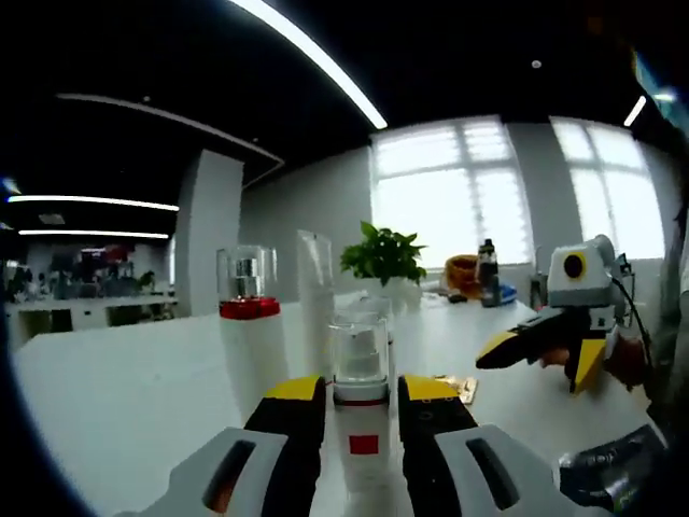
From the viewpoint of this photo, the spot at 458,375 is 26.7 cm away.
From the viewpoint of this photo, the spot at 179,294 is 221.0 cm away.
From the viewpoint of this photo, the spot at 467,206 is 208.1 cm away.
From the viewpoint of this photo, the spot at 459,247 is 213.3 cm away.
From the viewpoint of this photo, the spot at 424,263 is 229.6 cm away.
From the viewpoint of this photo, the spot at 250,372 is 13.2 cm away.
